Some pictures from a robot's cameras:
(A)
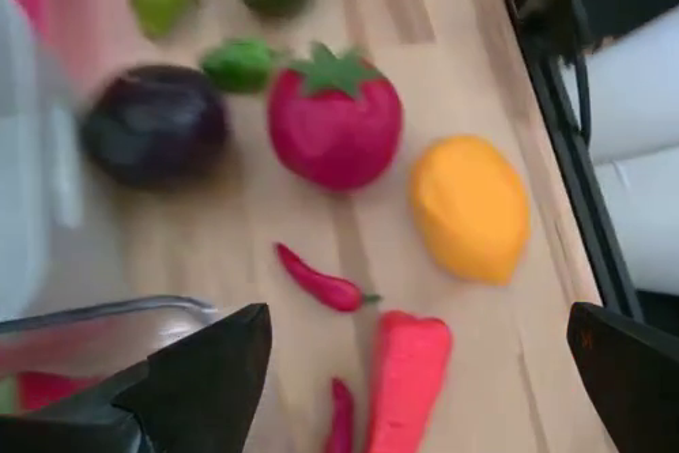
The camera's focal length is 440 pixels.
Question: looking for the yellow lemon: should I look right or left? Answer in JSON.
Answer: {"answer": "right"}

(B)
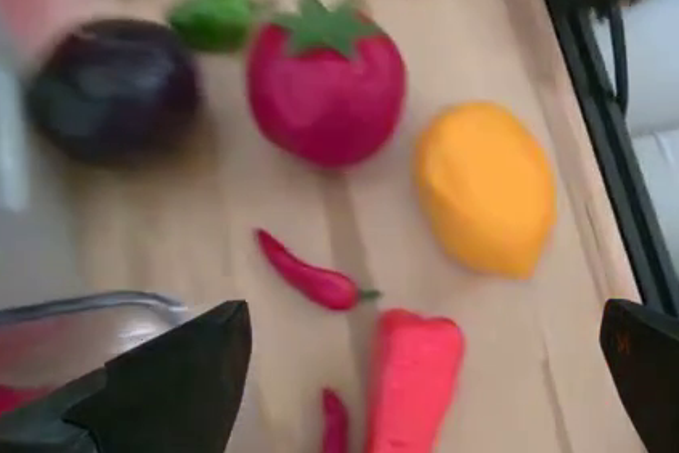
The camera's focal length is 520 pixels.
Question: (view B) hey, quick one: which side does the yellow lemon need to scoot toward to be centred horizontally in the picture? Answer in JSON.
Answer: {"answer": "left"}

